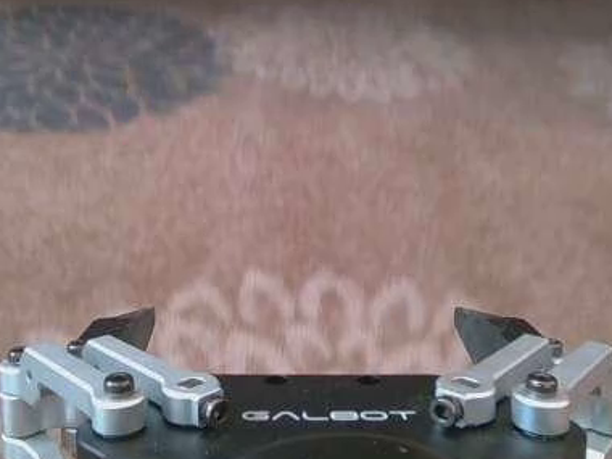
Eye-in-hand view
The depth of pixel 417,322 is 395 millimetres.
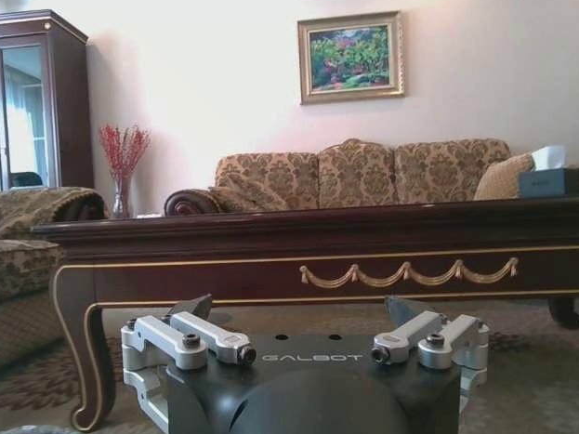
The depth of pixel 362,169 is 2503 millimetres.
